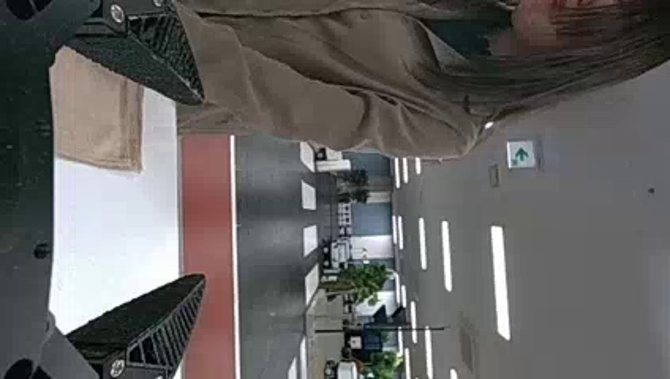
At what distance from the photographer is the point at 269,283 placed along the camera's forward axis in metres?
4.101

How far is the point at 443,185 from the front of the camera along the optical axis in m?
6.409

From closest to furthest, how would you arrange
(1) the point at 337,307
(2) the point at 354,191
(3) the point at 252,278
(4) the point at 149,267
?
(4) the point at 149,267 → (3) the point at 252,278 → (1) the point at 337,307 → (2) the point at 354,191

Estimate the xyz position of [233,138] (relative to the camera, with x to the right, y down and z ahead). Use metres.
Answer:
(-0.987, -0.460, 3.160)

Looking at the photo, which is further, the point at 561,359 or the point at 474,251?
the point at 474,251

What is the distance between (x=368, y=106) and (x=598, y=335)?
2728mm

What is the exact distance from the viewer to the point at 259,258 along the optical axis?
3.816 metres

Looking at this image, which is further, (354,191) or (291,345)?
(354,191)

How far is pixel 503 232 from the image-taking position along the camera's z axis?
3.796 meters

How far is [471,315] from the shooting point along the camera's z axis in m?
5.015

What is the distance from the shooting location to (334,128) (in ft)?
1.719

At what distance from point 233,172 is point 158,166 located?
8.836 feet

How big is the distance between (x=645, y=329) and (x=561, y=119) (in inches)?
58.79

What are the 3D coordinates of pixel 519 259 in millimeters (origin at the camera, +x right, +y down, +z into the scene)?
(1805, 725, 3443)

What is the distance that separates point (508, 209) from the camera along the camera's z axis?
364.6cm

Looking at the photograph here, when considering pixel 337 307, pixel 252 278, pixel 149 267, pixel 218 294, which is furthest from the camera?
pixel 337 307

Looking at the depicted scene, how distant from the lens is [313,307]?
6990 mm

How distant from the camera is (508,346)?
3.787 meters

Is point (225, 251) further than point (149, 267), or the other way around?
point (225, 251)

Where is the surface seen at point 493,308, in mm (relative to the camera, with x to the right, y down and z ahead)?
(1878, 1477, 4169)

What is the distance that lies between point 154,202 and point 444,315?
694.5 cm

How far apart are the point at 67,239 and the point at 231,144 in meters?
2.857

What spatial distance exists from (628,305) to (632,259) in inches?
11.49
